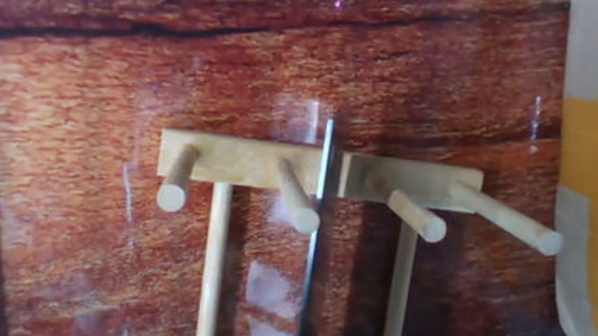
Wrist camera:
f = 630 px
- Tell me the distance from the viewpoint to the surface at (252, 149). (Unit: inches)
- Roughly 11.5 inches from the viewpoint.
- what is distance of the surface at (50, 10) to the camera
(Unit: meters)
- It's roughly 0.283 meters from the lens.
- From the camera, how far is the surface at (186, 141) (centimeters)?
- Around 29.1 centimeters.
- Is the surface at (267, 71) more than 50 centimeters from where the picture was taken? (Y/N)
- N
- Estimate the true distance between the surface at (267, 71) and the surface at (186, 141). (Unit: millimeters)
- 51 millimeters or so.
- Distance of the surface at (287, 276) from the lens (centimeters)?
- The camera is 31.8 centimeters from the surface at (287, 276).
